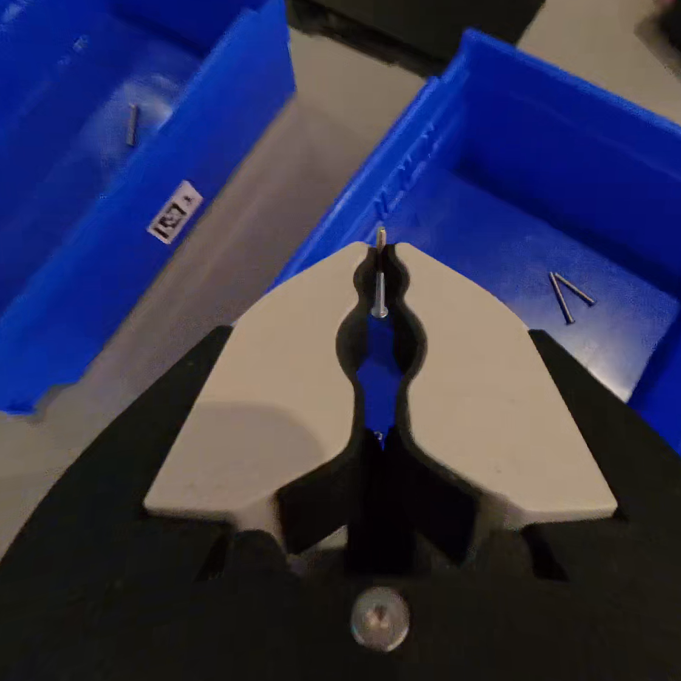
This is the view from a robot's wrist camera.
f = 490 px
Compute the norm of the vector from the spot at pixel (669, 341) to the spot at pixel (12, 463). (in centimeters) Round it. 43 centimeters
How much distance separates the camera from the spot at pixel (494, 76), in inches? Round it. 10 inches
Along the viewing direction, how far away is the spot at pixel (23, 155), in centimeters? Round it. 39 centimeters
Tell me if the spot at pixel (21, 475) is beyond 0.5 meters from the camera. Nope
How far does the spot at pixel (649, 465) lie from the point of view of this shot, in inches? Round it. 3 inches
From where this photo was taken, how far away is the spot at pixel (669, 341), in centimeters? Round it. 29 centimeters
